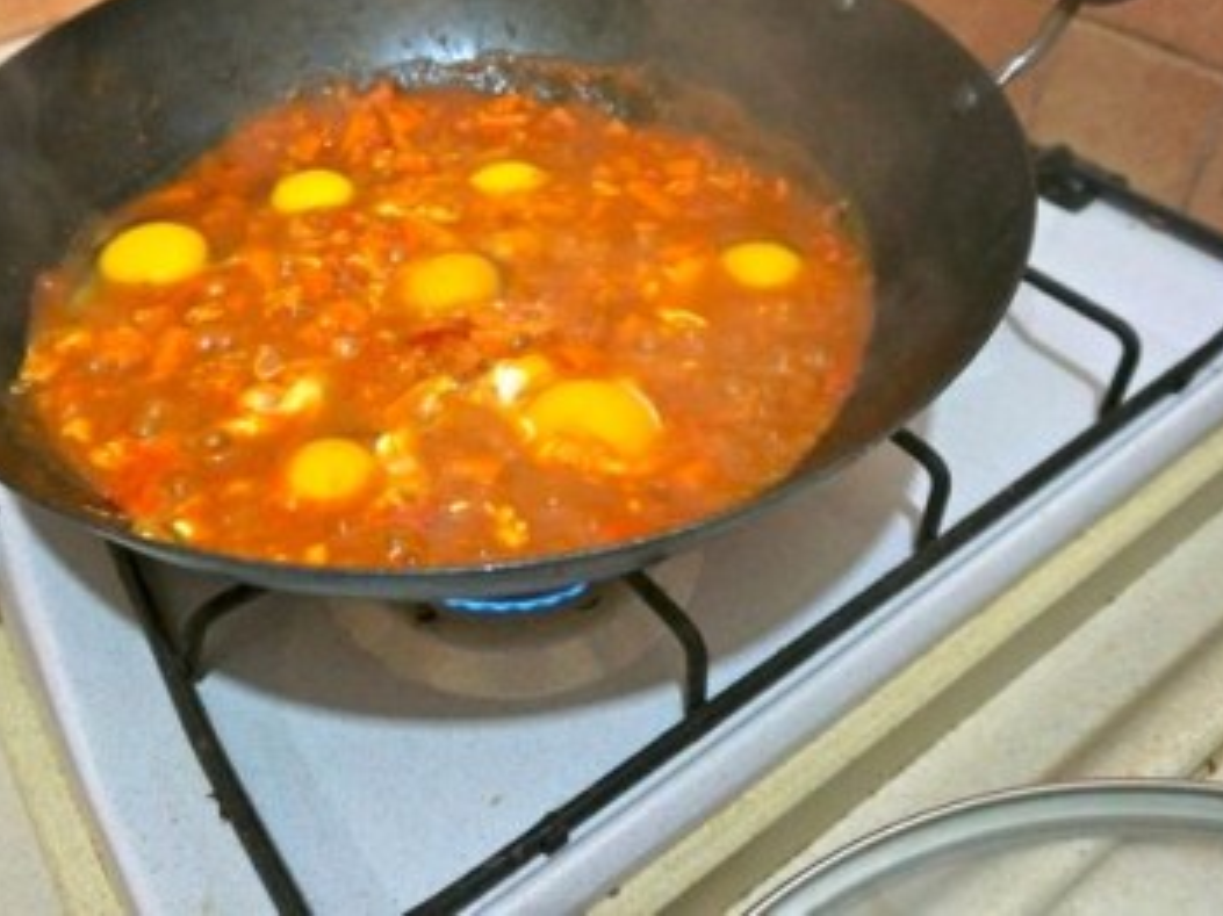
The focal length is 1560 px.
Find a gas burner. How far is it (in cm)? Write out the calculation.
Pixel: (513, 639)
Edge pixels: (353, 646), (667, 632)
Size in pixels = √((667 − 353)² + (646 − 632)²) = 314 px
Actual size ≈ 10.6 cm
Depth = focal length × actual size / size in pixels = 1560 × 10.6 / 314 = 52.7 cm
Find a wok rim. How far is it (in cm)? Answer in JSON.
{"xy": [527, 565], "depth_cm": 42.4}
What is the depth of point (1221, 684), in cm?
53.2
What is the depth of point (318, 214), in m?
0.70
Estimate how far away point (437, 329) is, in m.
0.63
